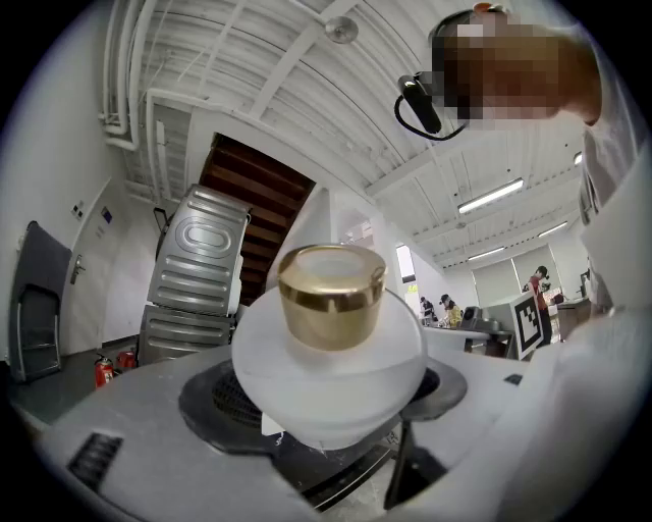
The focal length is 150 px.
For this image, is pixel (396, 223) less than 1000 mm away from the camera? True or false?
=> False.
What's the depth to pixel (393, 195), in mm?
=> 2201
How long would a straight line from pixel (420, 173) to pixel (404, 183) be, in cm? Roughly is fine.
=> 23
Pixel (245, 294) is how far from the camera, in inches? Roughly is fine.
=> 101
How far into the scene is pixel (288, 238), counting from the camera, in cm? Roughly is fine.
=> 230
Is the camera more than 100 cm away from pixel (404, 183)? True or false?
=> True.
